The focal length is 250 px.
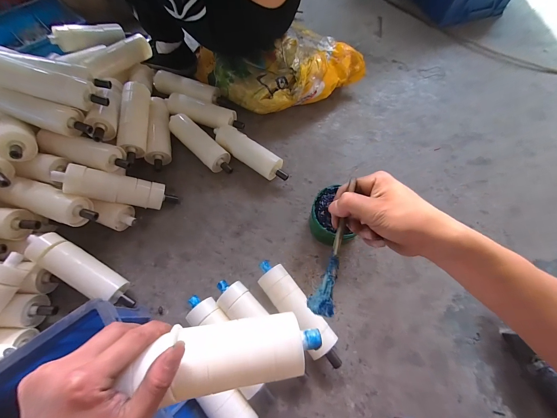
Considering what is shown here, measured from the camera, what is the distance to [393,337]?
0.512m

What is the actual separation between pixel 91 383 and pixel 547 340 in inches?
15.51

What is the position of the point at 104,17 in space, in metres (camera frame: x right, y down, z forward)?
(-0.582, -0.643, 0.850)

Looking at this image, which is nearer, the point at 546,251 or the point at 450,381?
the point at 450,381

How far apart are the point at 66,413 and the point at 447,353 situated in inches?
23.82

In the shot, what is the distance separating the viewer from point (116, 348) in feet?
0.672

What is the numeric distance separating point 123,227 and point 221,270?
0.241m

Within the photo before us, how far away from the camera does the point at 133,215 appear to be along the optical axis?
1.928 feet

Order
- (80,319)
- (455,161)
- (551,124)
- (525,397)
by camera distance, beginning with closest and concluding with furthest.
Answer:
(80,319)
(525,397)
(455,161)
(551,124)

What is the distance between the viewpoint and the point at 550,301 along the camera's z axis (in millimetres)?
228

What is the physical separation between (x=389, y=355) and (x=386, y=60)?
2.786 ft

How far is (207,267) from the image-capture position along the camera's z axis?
0.555 metres

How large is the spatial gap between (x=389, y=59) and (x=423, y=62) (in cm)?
11.4

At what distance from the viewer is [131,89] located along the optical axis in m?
0.631

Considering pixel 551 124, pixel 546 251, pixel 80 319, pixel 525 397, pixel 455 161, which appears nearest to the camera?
pixel 80 319

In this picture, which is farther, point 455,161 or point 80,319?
point 455,161

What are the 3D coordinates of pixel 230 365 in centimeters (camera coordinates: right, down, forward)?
(-4.3, 14.1, 22.8)

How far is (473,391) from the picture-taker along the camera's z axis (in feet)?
1.584

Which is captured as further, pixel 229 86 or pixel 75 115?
pixel 229 86

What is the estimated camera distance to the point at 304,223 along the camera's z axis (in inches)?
23.93

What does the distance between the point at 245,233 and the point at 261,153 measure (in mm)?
199

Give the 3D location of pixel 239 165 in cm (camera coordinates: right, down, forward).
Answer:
(-9.8, -11.1, 64.1)

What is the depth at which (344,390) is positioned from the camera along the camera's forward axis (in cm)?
47.5
